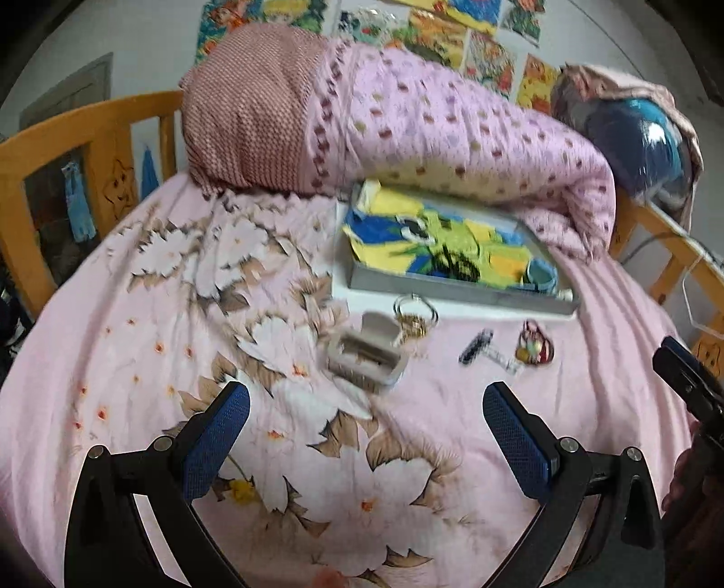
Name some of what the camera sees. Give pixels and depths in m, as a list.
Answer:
- open box [451, 245]: 0.409 m

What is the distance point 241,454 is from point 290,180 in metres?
0.407

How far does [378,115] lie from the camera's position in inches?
14.21

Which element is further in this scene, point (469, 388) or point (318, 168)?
point (318, 168)

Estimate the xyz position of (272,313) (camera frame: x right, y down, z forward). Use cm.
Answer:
(-8.6, 0.8, 25.1)

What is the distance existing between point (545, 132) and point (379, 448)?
567 millimetres

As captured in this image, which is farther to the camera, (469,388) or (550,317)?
(550,317)

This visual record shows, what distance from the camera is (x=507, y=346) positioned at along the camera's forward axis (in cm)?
27.4

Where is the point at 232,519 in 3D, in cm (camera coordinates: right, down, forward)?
(-8.0, 13.2, 11.8)

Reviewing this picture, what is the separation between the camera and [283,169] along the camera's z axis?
401mm

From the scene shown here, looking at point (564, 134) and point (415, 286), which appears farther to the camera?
point (564, 134)

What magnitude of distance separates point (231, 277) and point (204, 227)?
10.3 centimetres

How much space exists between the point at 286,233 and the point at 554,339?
0.382m

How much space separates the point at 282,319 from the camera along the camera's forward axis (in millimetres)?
248

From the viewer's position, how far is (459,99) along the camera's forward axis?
1.234 feet

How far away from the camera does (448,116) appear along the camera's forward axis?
36.7 cm

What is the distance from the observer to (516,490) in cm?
15.4

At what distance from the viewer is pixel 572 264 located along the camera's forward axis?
0.459 metres
